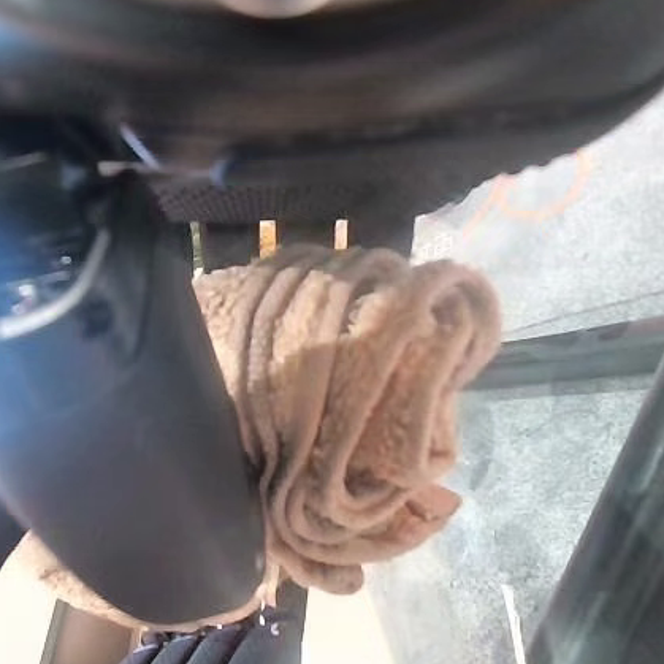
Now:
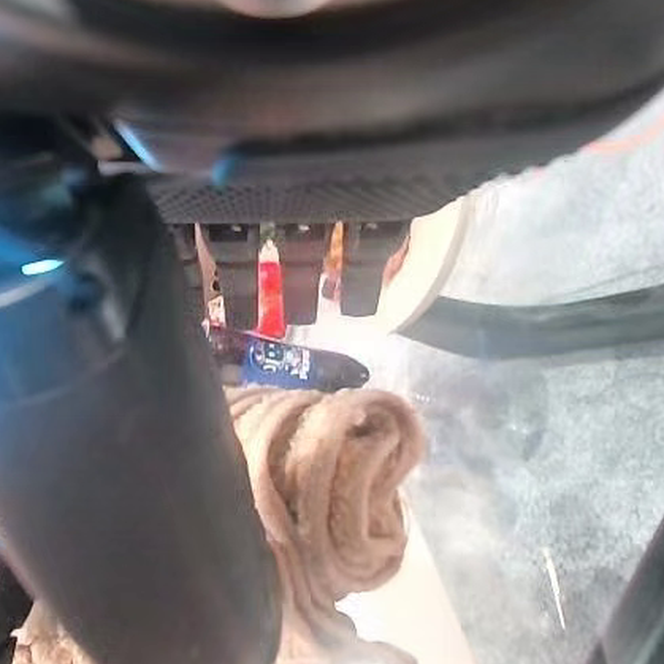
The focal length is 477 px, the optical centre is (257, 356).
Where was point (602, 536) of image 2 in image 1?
[542, 566]
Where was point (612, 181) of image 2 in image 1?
[551, 229]
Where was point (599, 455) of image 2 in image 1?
[539, 487]
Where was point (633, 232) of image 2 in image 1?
[568, 277]
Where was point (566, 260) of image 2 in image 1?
[510, 300]
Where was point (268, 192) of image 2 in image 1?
on the gripper
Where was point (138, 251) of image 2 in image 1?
on the gripper
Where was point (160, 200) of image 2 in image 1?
on the gripper
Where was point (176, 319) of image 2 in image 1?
on the gripper
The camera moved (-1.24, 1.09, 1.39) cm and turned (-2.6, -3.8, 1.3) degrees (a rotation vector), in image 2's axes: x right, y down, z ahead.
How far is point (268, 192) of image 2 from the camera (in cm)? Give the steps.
Match in image 1: it moves with the camera, so can't triangulate
Depth by eye ≈ 6.8 cm
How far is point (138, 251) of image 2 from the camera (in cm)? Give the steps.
Match in image 1: it moves with the camera, so can't triangulate
Depth by eye ≈ 6.0 cm
